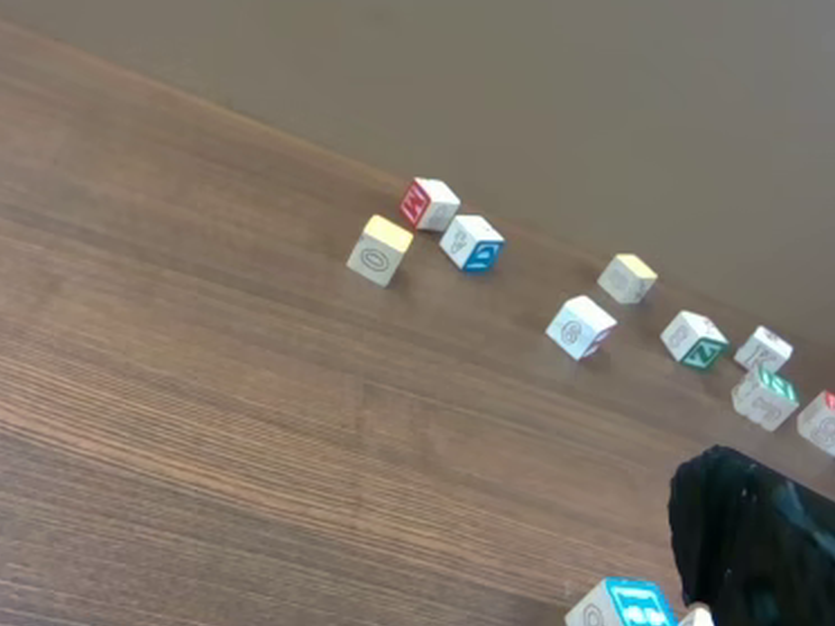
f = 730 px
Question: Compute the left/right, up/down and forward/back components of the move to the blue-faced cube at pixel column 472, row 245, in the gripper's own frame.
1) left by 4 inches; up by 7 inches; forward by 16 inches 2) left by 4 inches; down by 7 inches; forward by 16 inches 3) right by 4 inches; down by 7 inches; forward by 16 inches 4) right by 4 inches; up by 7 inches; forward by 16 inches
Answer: 3

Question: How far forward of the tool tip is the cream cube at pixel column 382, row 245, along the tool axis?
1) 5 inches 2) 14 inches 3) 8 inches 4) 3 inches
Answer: 2

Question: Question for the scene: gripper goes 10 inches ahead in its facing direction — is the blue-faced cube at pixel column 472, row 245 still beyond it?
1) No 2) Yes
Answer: 2

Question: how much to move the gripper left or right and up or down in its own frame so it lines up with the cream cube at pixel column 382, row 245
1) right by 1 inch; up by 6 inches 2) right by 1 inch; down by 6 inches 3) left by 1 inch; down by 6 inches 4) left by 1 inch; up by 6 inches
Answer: 2

